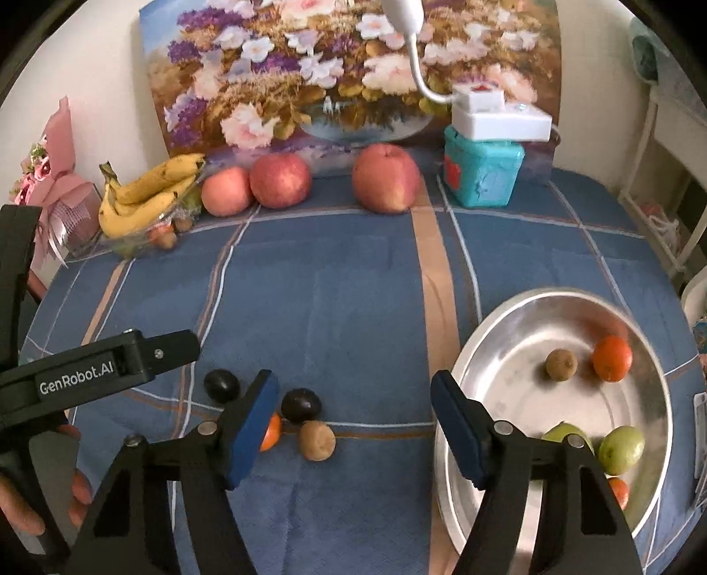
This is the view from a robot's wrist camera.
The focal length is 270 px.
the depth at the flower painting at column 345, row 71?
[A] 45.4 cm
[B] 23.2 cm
B
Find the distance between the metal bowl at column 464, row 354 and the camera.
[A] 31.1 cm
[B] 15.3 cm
B
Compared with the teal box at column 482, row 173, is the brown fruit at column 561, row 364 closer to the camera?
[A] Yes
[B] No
A
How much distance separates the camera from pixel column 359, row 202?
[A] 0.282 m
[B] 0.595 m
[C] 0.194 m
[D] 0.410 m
A
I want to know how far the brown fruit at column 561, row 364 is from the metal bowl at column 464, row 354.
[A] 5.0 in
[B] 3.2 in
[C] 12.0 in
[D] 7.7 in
B
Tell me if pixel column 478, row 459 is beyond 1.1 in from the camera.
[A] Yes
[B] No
A
